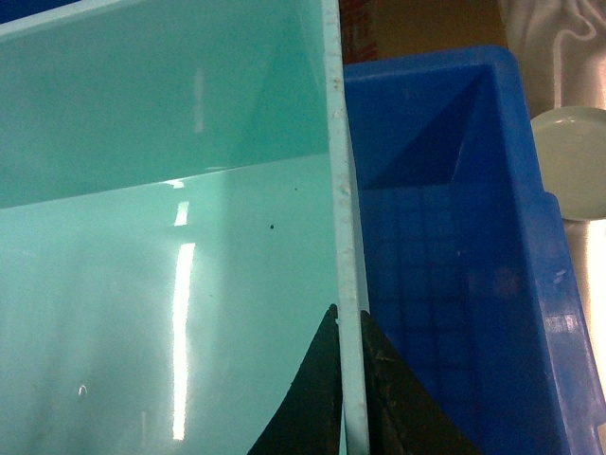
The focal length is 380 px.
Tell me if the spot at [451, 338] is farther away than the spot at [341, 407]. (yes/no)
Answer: yes
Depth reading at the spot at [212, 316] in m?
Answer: 0.183
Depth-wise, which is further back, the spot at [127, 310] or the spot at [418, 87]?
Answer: spot at [418, 87]
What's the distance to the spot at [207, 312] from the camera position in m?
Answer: 0.184
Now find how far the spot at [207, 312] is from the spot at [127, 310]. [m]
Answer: 0.045
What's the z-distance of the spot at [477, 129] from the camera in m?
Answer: 0.279
